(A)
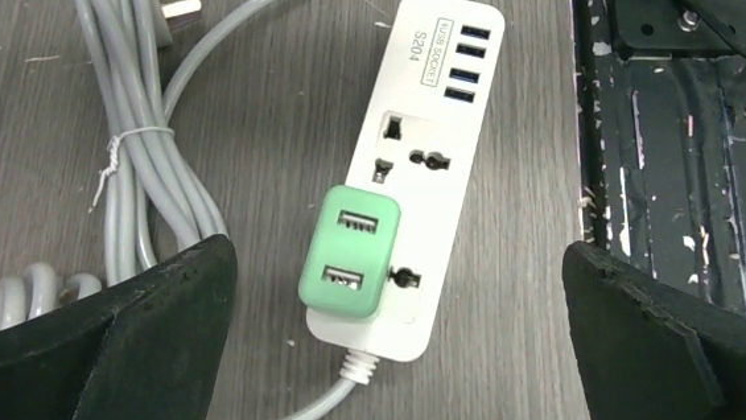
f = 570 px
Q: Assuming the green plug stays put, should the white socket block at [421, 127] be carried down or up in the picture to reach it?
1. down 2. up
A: 1
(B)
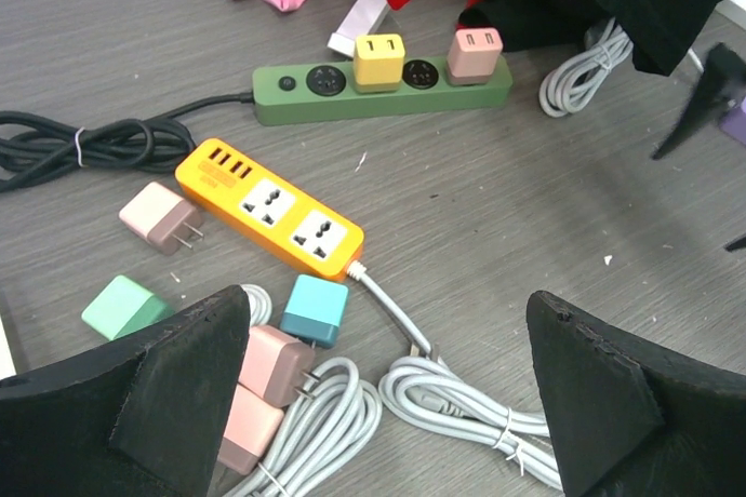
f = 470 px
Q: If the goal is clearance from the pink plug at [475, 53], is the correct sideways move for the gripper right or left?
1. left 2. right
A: 1
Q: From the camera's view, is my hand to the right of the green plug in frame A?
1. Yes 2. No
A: 1
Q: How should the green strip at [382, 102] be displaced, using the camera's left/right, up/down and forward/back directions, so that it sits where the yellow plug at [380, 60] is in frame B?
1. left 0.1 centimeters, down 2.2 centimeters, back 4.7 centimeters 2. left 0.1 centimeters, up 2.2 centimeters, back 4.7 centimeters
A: 2
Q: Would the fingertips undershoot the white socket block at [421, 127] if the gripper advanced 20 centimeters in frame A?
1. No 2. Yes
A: 1
